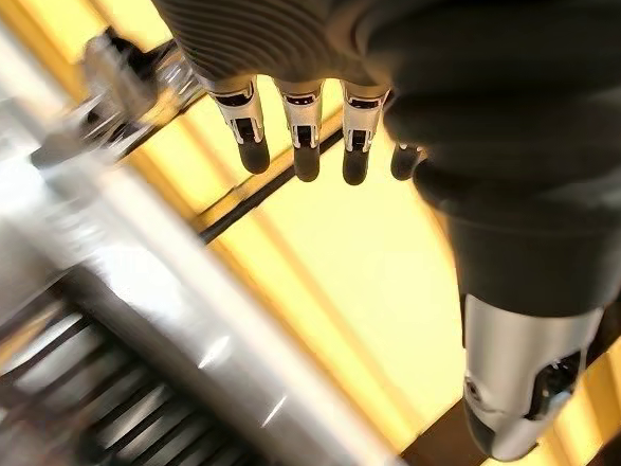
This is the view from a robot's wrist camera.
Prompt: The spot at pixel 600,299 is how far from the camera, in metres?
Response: Around 0.062 metres.

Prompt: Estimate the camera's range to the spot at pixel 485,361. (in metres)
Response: About 0.078 metres.

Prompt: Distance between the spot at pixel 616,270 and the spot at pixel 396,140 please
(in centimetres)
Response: About 4.8 centimetres.

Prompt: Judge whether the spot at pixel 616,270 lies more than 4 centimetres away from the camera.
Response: yes

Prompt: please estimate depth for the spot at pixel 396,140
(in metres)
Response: 0.070 metres or so.

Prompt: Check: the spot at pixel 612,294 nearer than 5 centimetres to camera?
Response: no

